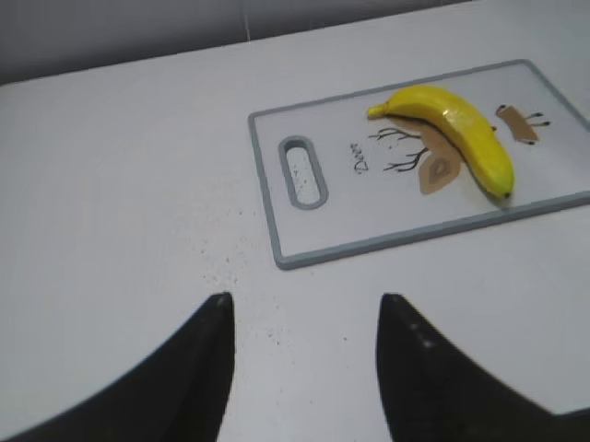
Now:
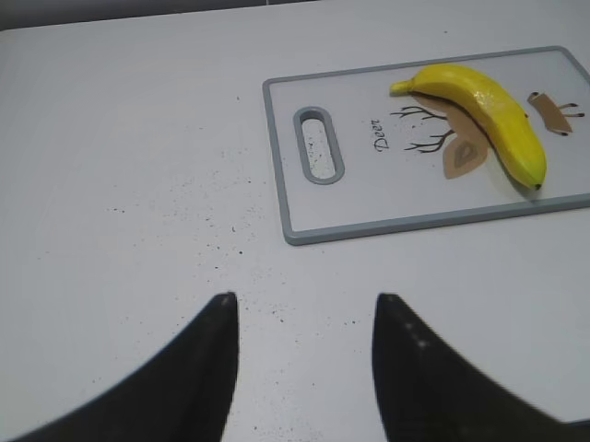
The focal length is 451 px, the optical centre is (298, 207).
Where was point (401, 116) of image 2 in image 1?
[378, 138]
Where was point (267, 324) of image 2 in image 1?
[265, 347]
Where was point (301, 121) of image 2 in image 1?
[286, 150]
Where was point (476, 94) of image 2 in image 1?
[445, 112]
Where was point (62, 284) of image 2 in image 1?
[71, 325]
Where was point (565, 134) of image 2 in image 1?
[532, 143]
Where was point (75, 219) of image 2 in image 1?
[79, 262]
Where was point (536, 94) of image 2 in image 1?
[503, 107]
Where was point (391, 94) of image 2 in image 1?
[368, 118]
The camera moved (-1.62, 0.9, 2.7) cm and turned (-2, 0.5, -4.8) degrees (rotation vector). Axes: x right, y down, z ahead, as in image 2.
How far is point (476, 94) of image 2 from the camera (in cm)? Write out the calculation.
Match in image 1: (445, 112)
Lens distortion: small
Without the rotation = (445, 112) rotated by (2, -0.5, 4.8) degrees = (450, 108)
Shift in x = 450 - 476 = -26 px
Pixels from centre = 450 - 298 = 152 px
Depth = (focal length · move right - pixels from centre · move ahead) / shift = (451 · (-1.62) - 152 · 2.7) / (-26) = (-730.62 - 410.4) / (-26) = -1141.02 / (-26) = 43.9 cm
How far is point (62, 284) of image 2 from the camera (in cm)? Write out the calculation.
Match in image 1: (71, 325)
Lens distortion: small
Without the rotation = (71, 325) rotated by (2, -0.5, 4.8) degrees = (59, 289)
Shift in y = 289 - 284 = 5 px, too small to triangulate
Estimated depth ≈ 37.0 cm
